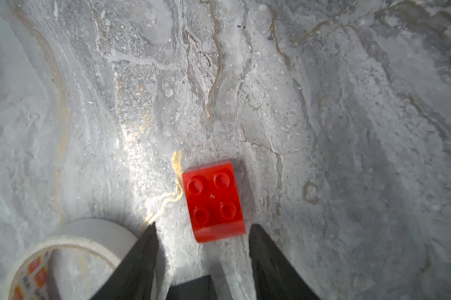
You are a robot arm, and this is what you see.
tool tip to the red lego brick located at x=210, y=188 = 0.026 m.
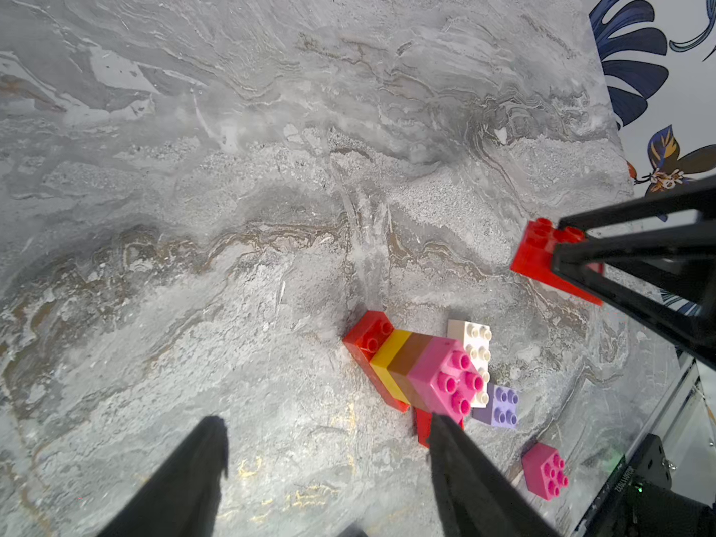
tool tip to the lilac brick located at x=498, y=412 = 0.255 m.
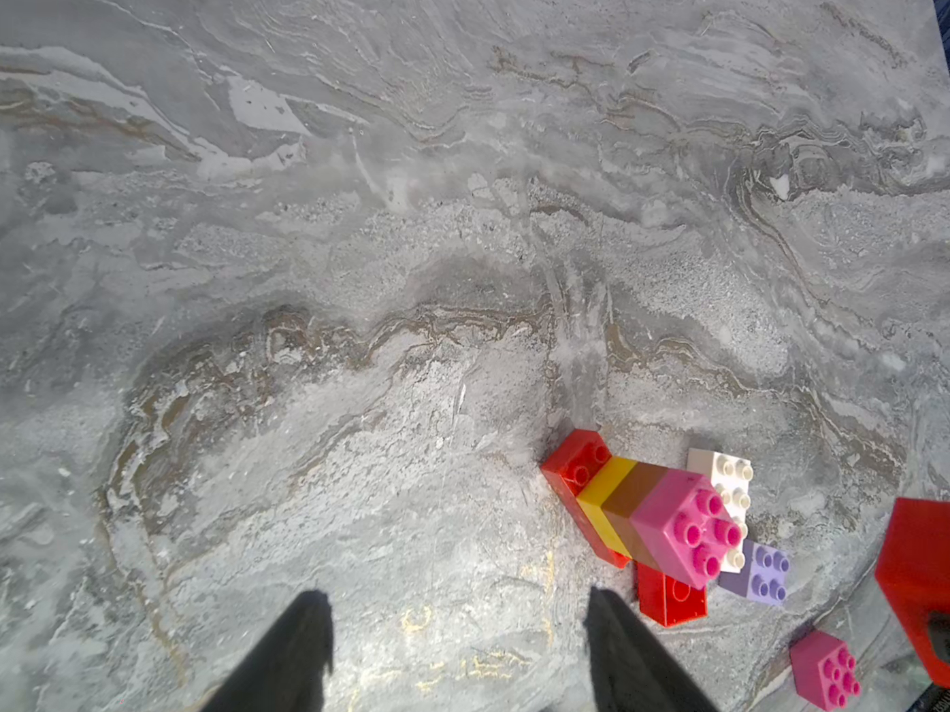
tool tip to the red lego brick located at x=672, y=604 = 0.213 m.
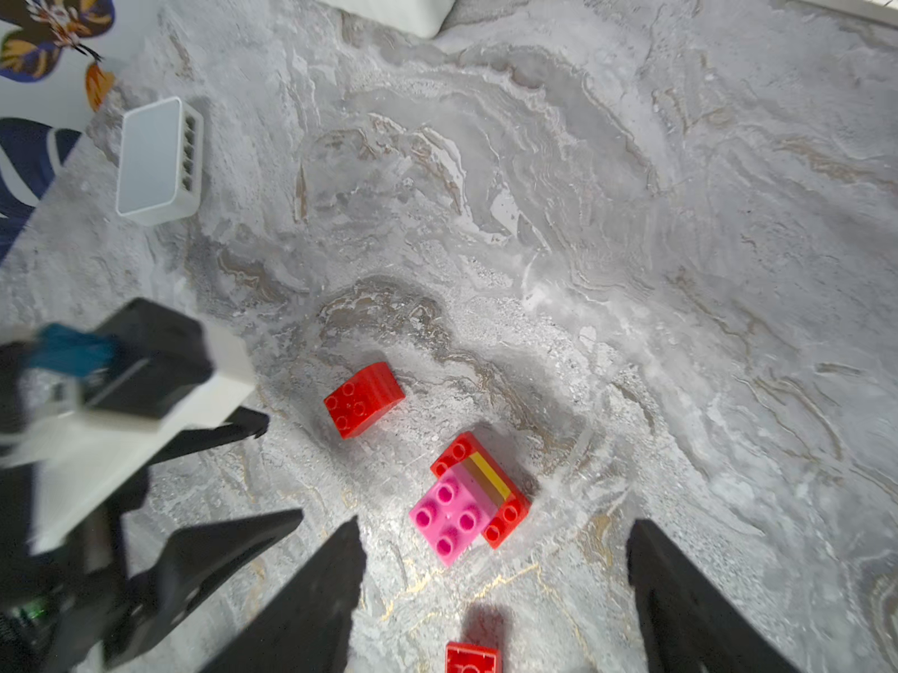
tool tip to the red lego brick located at x=371, y=393 = 0.196 m.
